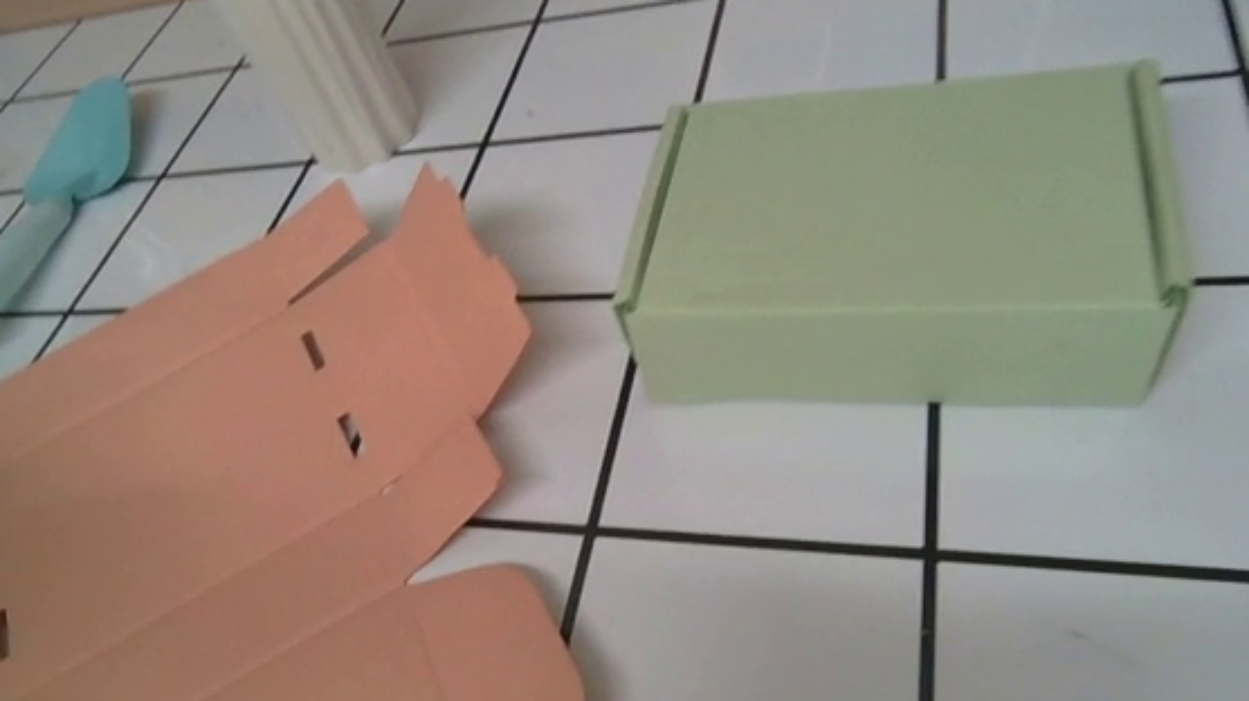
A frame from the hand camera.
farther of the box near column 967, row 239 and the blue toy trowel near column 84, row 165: The blue toy trowel.
